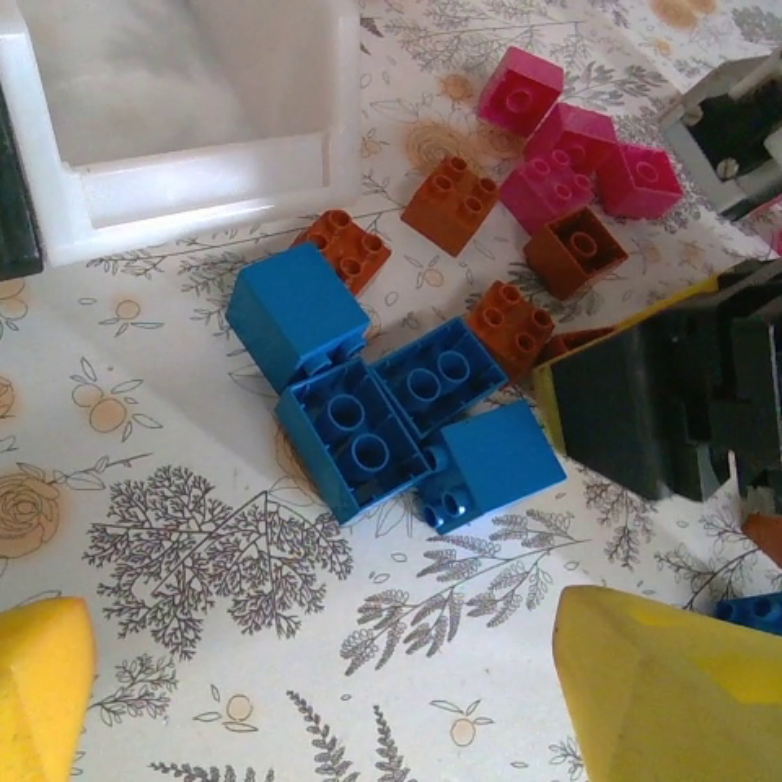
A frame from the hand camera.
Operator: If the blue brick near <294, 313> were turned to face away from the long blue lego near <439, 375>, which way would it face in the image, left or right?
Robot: Left.
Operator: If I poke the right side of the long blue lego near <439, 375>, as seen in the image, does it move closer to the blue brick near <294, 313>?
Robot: Yes.
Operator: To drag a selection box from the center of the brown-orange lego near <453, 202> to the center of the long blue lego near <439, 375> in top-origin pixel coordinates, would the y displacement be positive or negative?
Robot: Positive.
